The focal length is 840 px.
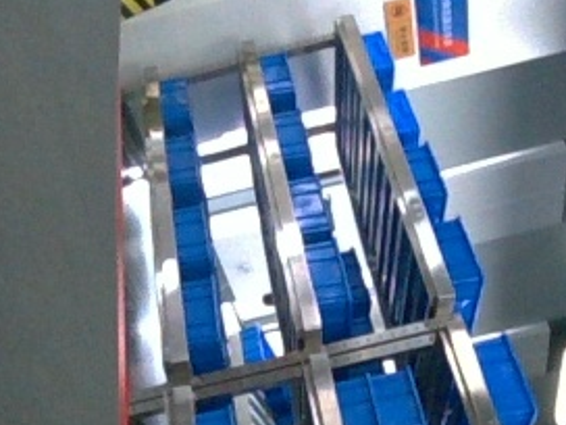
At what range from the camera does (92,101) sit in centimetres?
97.3

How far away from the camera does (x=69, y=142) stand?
0.840m

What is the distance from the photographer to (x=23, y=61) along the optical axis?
29.70 inches

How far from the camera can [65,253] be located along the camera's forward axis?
73.0 cm

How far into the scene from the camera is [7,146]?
25.98 inches

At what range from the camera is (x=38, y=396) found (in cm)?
58.2

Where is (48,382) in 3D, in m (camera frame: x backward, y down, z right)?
(-0.608, 0.125, -0.171)

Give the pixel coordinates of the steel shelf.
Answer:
(309, 369)

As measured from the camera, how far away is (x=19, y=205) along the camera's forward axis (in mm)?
651

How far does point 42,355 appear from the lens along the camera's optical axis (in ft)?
1.996
